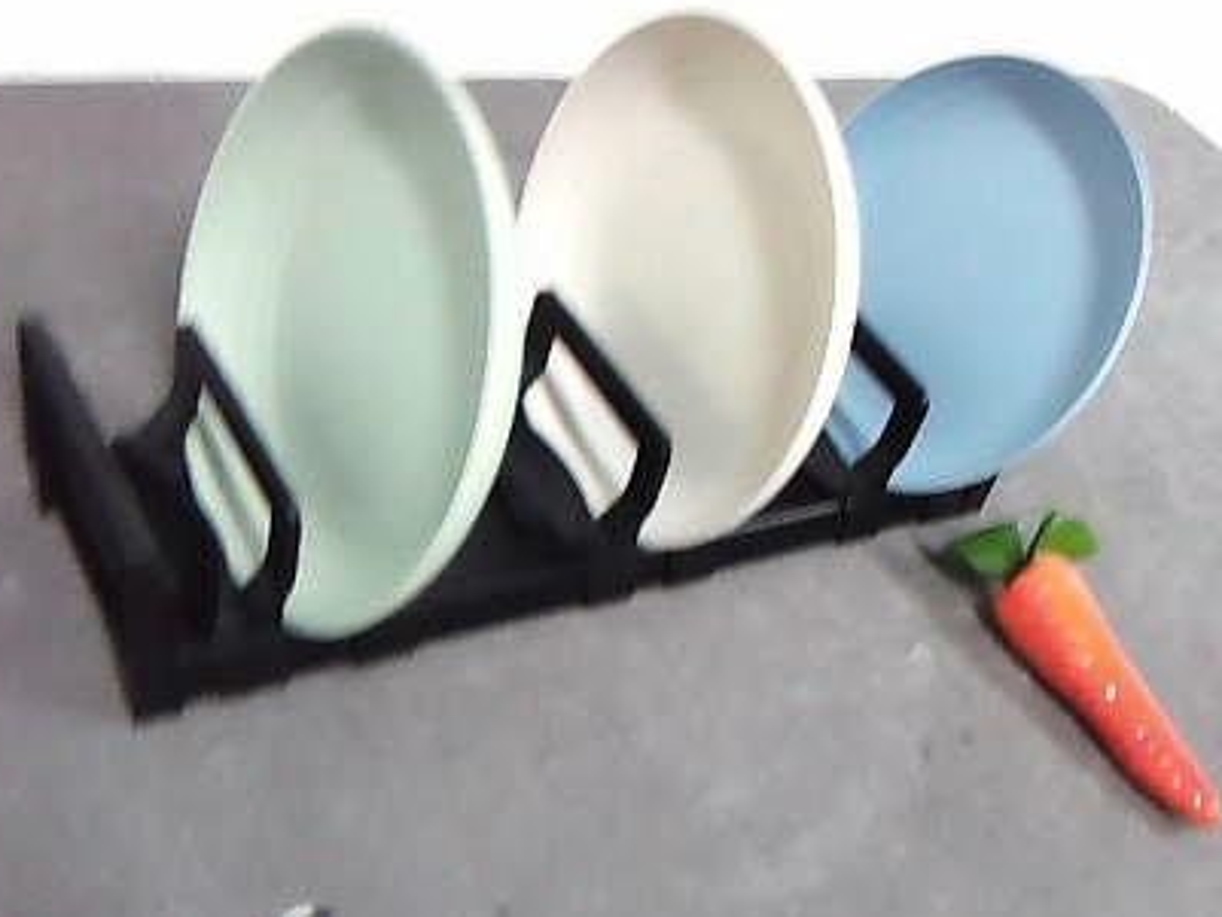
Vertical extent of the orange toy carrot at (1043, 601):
0.039 meters
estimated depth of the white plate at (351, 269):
0.506 meters
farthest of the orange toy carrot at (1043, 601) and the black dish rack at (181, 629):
the orange toy carrot
